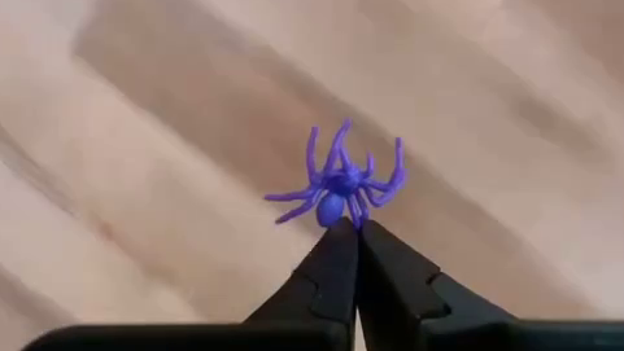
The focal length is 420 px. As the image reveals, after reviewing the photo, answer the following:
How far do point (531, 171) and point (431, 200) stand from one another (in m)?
0.033

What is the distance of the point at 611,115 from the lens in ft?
0.419

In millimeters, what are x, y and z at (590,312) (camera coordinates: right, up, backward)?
(97, -48, -145)

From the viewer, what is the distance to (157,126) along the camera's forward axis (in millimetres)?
145

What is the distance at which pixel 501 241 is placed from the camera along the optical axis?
14.2cm

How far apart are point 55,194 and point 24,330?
0.063 metres

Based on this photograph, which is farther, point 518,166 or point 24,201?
point 24,201

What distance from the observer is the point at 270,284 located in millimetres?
156

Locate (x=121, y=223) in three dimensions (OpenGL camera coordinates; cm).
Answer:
(-7.0, -1.8, -15.6)

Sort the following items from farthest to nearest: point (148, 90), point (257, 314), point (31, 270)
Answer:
point (31, 270)
point (148, 90)
point (257, 314)

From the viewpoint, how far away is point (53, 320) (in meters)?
0.171

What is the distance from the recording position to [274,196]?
14.5 centimetres

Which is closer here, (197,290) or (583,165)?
(583,165)

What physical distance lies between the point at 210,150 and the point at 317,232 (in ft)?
0.153

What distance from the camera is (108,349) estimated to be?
35 millimetres

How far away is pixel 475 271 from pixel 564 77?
0.229ft

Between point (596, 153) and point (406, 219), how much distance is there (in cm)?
6.3

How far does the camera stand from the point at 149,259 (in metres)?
0.159

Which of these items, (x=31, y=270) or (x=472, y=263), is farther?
(x=31, y=270)

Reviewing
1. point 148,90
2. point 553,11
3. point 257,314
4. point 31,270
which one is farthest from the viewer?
point 31,270

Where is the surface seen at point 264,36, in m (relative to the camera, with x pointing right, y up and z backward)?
(-0.015, 0.044, -0.133)

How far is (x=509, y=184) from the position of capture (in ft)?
0.449

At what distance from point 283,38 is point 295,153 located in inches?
1.48
